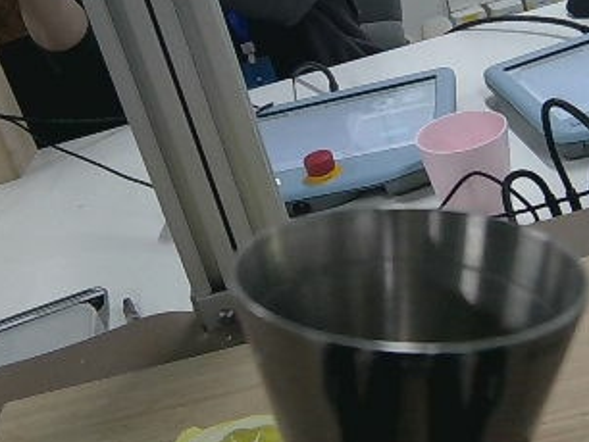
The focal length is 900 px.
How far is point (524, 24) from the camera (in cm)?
115.5
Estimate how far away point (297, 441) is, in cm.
11.4
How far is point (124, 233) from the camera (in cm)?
92.2
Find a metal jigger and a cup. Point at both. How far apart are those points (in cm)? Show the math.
Metal jigger: pixel (435, 433), depth: about 10.2 cm
Cup: pixel (466, 141), depth: about 74.4 cm
Offset across the image: about 10.3 cm
Depth offset = 74.4 - 10.2 = 64.2 cm
Distance = sqrt(offset across the image^2 + depth offset^2) = sqrt(10.3^2 + 64.2^2) = 65.0 cm
